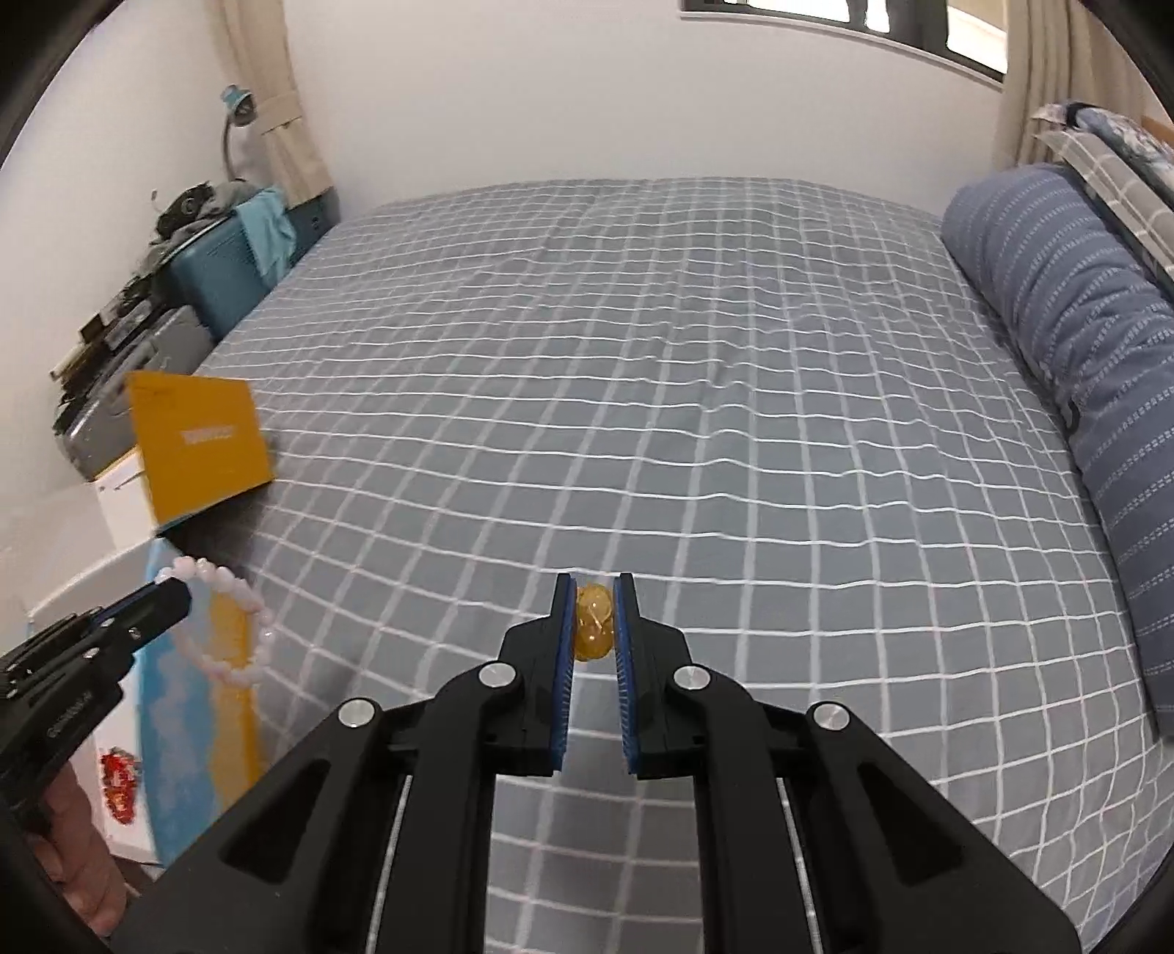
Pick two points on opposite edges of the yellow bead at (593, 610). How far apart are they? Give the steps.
Actual size: about 2.0 cm
Endpoints: (593, 583), (593, 659)
Size in pixels = 659 - 583 = 76 px
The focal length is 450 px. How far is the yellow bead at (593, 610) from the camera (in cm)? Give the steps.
Depth = focal length * actual size / size in pixels = 450 * 2.0 / 76 = 11.8 cm
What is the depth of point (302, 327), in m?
0.667
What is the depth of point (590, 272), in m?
0.629
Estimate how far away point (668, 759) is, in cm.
6.1
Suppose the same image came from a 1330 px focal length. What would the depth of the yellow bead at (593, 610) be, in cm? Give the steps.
Depth = focal length * actual size / size in pixels = 1330 * 2.0 / 76 = 35.0 cm
